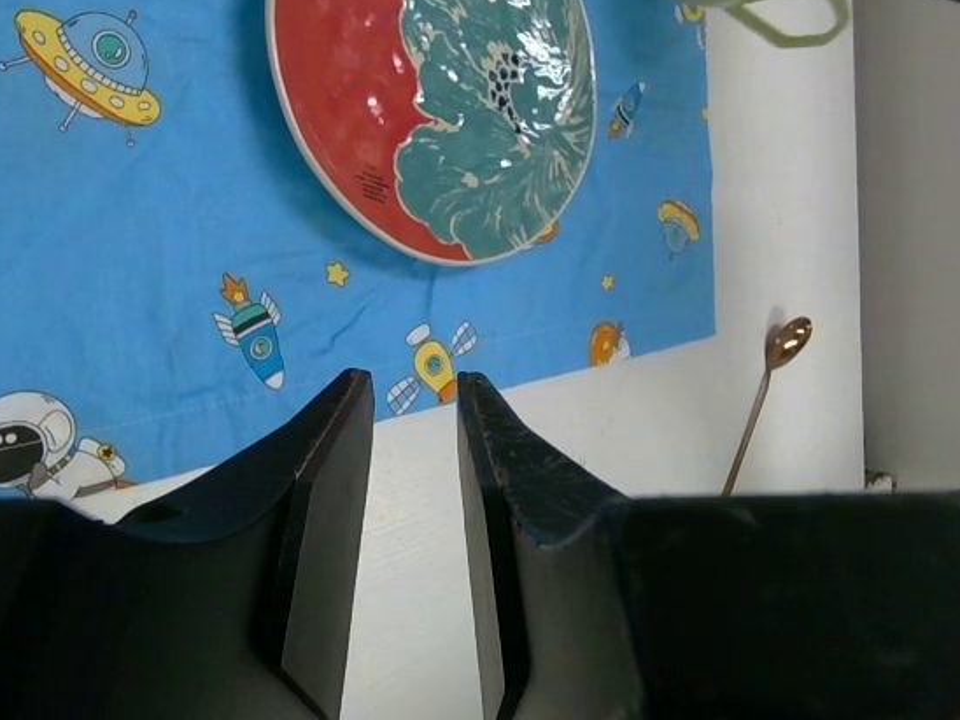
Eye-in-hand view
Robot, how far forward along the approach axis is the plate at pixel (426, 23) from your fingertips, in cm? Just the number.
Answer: 25.9
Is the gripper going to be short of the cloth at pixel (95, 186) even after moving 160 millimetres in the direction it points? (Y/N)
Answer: N
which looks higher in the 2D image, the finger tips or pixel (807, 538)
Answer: the finger tips
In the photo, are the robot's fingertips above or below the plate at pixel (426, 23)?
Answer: below
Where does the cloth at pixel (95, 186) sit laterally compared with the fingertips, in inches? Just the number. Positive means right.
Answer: -5.0
